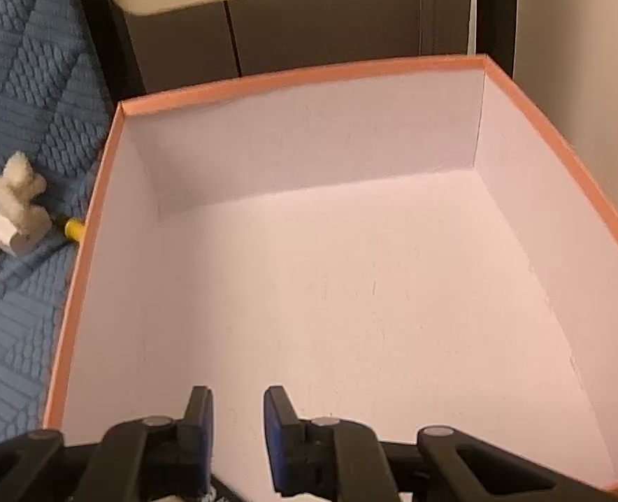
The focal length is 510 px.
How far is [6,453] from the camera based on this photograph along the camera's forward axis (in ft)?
0.23

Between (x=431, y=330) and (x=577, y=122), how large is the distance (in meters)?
0.32

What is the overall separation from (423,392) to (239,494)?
0.13 m

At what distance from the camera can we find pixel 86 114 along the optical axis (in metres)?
0.43

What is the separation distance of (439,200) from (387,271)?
9.6 cm

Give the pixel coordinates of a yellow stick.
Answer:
[73,227]

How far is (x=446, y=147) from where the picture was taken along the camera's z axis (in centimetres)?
45.5

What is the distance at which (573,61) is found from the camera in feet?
1.59

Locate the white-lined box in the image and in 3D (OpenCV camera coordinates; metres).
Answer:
(296, 80), at (-0.007, -0.136, 0.399)

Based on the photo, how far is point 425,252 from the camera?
407 millimetres

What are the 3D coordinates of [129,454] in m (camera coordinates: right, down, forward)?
(-0.029, 0.034, 0.077)

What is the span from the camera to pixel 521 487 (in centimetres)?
7.3

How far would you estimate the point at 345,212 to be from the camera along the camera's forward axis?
1.459 feet

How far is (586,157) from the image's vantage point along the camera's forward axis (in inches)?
19.73

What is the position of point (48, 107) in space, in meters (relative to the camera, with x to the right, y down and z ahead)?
(-0.232, -0.134, 0.415)

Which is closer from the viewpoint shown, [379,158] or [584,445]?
[584,445]

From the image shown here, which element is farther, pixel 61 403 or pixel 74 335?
pixel 74 335

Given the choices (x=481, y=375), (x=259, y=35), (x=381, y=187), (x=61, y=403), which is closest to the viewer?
(x=61, y=403)

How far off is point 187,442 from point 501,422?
0.27 meters
